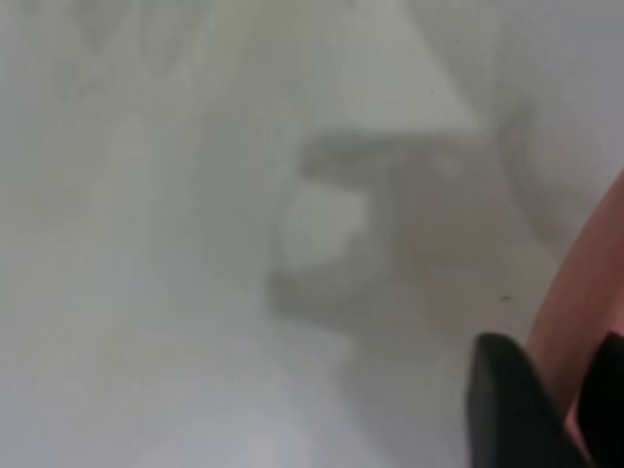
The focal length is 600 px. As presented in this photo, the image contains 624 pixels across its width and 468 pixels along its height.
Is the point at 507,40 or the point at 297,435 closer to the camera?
the point at 507,40

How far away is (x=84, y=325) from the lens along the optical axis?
1.121ft

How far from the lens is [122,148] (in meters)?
0.327

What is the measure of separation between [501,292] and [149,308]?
19.6 centimetres

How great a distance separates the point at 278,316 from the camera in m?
0.336

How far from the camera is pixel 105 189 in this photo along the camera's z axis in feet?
1.083

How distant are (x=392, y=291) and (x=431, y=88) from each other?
0.111 metres

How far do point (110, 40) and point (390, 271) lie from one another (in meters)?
0.194

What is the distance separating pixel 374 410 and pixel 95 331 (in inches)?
6.51

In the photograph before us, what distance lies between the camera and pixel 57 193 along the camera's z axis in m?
0.332

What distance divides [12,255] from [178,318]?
3.89 inches

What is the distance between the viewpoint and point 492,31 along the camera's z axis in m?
0.307

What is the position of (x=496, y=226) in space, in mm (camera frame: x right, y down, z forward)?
(96, -8, 322)

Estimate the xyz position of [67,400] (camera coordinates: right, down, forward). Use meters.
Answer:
(-0.145, 0.092, 0.348)

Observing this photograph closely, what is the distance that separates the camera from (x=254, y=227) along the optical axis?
329 millimetres

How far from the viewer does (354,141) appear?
0.319m

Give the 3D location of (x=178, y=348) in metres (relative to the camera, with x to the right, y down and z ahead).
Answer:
(-0.079, 0.061, 0.341)

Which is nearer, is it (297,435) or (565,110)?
(565,110)

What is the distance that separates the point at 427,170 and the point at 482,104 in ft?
0.142

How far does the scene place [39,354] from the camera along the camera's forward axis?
13.59 inches
